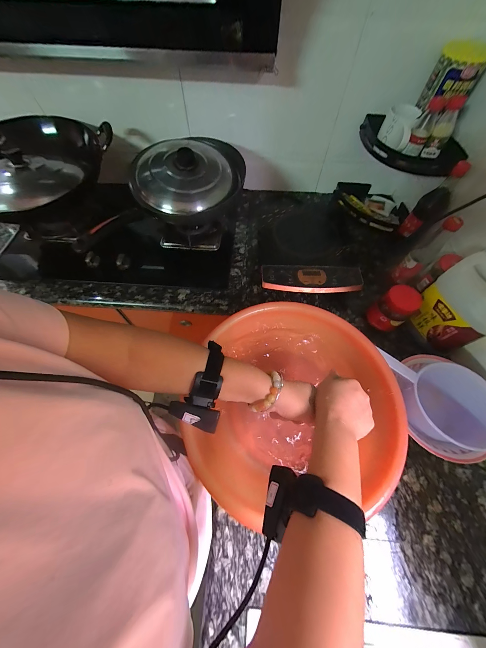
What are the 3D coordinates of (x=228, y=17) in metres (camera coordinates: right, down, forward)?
(-0.030, -0.662, 0.490)

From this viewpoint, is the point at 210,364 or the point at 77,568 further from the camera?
the point at 210,364

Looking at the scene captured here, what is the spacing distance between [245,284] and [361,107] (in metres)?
0.67

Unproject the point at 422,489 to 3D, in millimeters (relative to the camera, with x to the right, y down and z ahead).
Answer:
(351, 324, 443)

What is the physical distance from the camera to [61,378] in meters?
0.17

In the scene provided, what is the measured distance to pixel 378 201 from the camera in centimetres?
86.1

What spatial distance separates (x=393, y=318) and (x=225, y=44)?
784 mm

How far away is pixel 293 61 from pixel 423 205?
54.1 centimetres

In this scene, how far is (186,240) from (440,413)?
0.82 m

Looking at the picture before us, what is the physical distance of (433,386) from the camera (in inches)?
19.19

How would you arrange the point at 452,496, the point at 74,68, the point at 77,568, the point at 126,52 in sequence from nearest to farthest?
the point at 77,568
the point at 452,496
the point at 126,52
the point at 74,68

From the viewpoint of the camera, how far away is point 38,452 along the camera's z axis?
14.0 cm

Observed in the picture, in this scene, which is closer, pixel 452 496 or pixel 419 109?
pixel 452 496

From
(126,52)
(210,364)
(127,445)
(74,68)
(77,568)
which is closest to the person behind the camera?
(77,568)

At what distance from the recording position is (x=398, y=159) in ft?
2.08

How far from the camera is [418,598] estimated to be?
37.2 cm

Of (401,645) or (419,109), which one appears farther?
(419,109)

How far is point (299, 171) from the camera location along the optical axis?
2.824ft

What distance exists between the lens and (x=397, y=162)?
639 millimetres

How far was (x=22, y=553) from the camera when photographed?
116mm

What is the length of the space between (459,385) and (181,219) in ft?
2.46

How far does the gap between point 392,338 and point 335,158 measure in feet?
2.20

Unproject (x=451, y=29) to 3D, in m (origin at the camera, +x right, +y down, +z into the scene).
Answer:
(0.513, -0.725, 0.558)
